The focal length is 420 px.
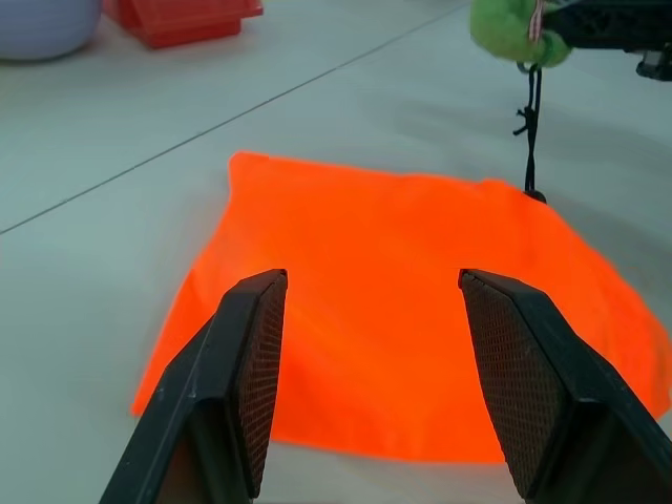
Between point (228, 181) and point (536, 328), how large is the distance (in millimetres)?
230

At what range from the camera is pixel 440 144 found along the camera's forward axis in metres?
0.328

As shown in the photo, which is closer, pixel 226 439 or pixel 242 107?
pixel 226 439

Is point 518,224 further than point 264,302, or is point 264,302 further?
point 518,224

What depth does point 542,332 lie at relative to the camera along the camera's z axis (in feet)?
0.224

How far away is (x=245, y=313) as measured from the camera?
74 millimetres

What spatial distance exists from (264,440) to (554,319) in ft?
0.182

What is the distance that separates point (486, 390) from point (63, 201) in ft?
0.814

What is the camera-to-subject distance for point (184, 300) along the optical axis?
0.622 ft

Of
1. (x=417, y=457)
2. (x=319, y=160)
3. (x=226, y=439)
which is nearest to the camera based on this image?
(x=226, y=439)

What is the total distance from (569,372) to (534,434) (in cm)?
1.3

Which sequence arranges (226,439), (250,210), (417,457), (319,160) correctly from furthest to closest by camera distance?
(319,160) → (250,210) → (417,457) → (226,439)

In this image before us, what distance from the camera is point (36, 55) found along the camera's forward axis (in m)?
0.328

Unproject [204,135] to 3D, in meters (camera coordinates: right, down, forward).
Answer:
(-0.095, -0.086, 0.299)

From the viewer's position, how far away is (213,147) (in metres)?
0.291

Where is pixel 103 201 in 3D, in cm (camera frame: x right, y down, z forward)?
(-13.5, -3.1, 24.0)

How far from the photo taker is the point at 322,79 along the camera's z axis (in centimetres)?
38.7

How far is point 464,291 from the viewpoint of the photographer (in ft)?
0.342

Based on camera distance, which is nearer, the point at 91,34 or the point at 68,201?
the point at 68,201

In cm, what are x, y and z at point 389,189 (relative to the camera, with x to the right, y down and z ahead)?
(3.2, -3.8, 24.3)

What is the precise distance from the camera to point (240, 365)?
2.54 inches

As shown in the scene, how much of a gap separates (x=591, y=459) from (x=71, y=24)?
42.6 cm
